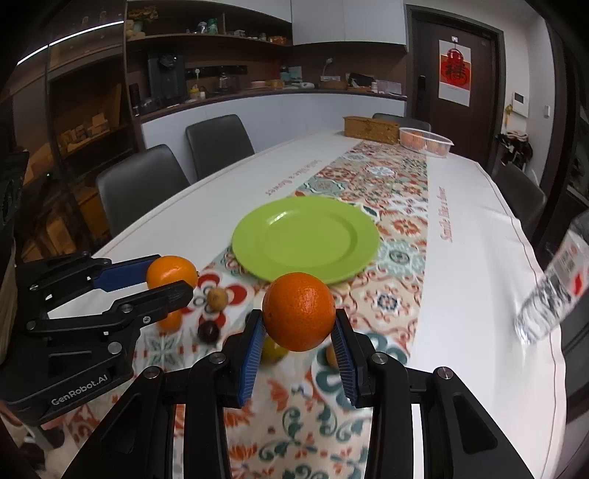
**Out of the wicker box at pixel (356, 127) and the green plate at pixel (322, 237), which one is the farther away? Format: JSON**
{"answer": "wicker box"}

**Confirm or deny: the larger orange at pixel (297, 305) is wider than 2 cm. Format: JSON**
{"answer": true}

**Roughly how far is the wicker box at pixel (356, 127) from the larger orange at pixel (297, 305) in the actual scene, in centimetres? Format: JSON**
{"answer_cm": 105.4}

